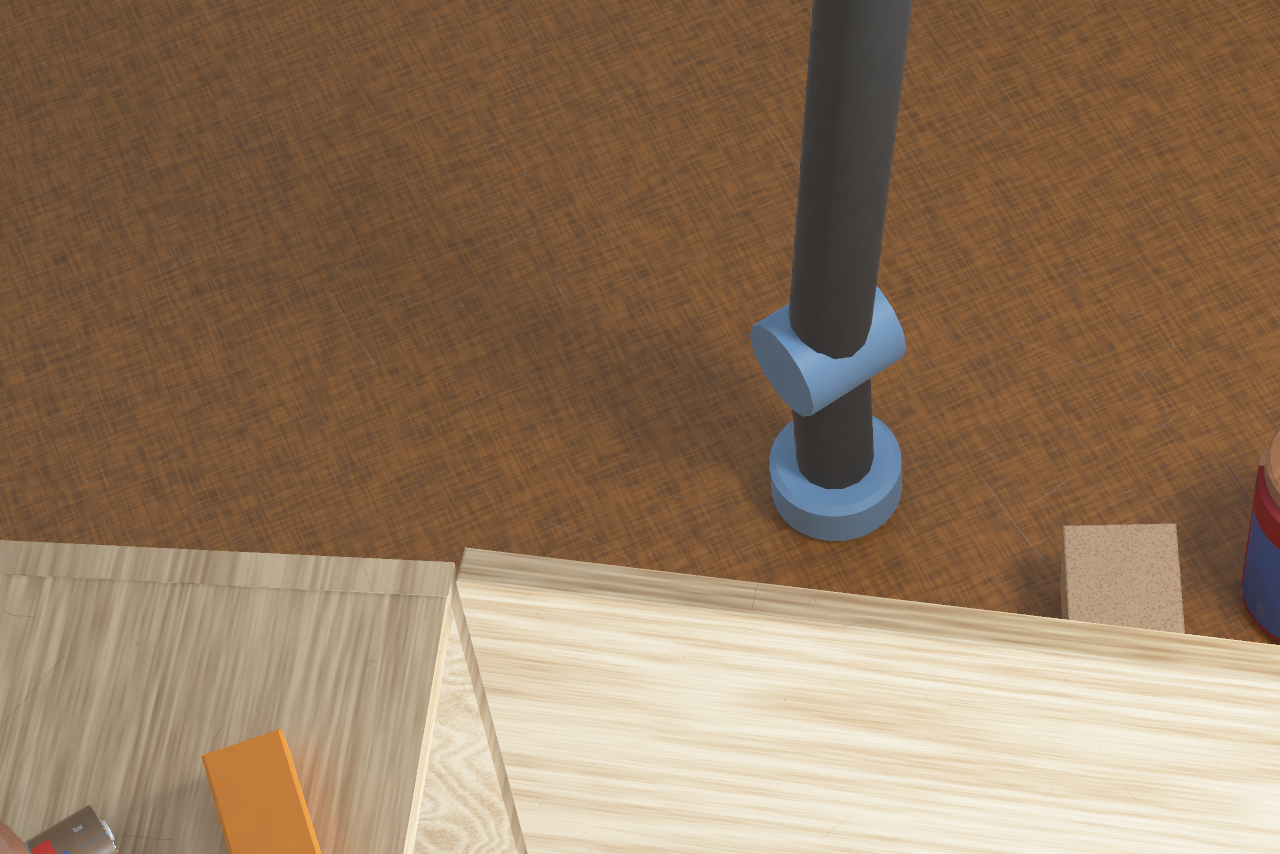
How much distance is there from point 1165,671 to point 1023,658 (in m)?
0.05

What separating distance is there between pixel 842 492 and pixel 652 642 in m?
0.72

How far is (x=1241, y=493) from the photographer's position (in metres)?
1.78

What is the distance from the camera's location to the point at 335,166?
198.3 centimetres

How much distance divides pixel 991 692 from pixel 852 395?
26.36 inches

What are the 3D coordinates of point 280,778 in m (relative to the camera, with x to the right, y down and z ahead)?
(-0.117, 0.114, 0.984)

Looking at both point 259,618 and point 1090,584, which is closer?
point 259,618

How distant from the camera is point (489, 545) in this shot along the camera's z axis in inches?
71.11

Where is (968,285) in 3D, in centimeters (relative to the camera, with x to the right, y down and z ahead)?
(20.5, -8.8, 188.4)

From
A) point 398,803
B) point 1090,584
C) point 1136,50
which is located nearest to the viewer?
point 398,803

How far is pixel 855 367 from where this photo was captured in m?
1.66

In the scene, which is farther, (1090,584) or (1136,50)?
(1136,50)

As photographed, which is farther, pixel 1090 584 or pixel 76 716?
pixel 1090 584

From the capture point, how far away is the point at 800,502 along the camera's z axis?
1764mm

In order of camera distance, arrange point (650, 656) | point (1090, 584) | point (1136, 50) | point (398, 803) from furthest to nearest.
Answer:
1. point (1136, 50)
2. point (1090, 584)
3. point (650, 656)
4. point (398, 803)

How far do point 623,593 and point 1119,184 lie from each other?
3.162ft

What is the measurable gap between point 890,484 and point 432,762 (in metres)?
0.67

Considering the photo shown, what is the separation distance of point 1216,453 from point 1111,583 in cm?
16.1

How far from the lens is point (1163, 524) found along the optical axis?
1697 millimetres

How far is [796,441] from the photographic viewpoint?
175.3 centimetres

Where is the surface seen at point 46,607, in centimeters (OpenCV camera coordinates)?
(-20.6, 6.2, 104.7)

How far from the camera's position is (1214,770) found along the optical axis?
1.05 meters

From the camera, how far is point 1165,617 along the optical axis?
1.66m
